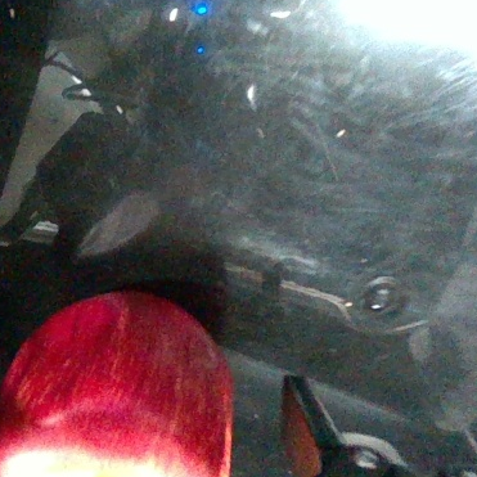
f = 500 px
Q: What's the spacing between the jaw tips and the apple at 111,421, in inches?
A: 2.1 in
